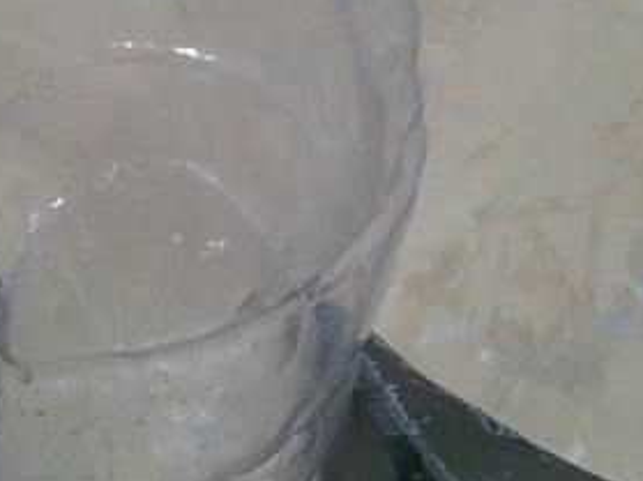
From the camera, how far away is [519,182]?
0.460 meters

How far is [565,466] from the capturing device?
3.49 inches

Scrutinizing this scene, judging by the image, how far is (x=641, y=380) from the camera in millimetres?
425

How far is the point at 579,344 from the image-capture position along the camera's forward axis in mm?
429

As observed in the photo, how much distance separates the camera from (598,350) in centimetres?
42.8

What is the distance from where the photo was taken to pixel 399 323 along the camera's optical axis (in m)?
0.424

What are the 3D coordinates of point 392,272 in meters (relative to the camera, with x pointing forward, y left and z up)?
(0.433, -0.032, -0.014)

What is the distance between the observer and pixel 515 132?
47.3 cm

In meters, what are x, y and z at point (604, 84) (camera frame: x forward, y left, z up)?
(0.491, -0.148, 0.084)

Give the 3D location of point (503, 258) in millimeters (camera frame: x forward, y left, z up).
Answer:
(442, -85, -8)

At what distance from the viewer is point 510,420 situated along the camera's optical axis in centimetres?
41.1

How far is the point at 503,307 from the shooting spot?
0.432 m
